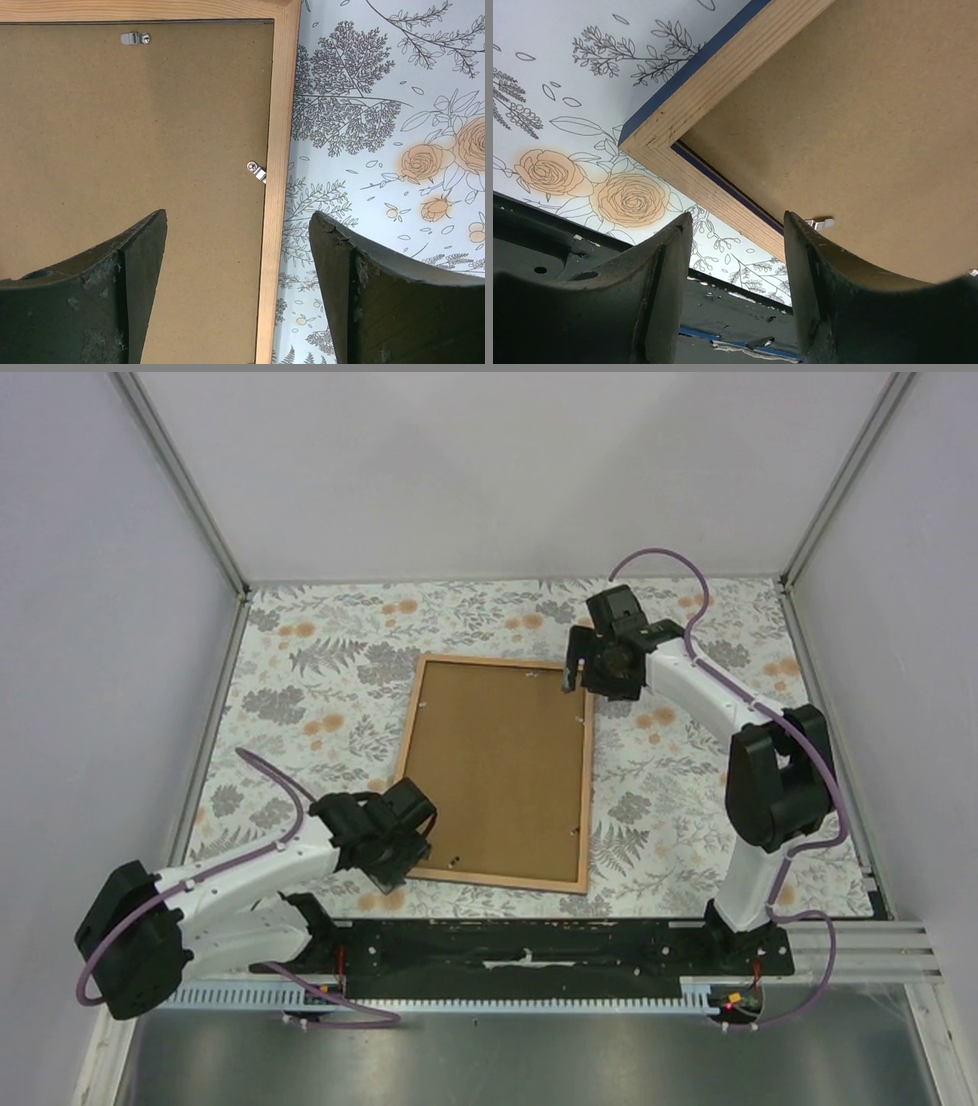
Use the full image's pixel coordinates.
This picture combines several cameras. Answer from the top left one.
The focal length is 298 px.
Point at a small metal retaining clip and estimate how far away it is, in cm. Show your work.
Pixel: (257, 171)
Edges: (249, 162), (266, 179)
Size in the image = sqrt((266 - 249)**2 + (179 - 162)**2) = 24 px
Physical size ~ 1.9 cm
Depth = focal length * physical size / size in the image = 298 * 1.9 / 24 = 23.6 cm
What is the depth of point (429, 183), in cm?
21.6
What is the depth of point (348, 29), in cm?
19.4
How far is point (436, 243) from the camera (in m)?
0.230
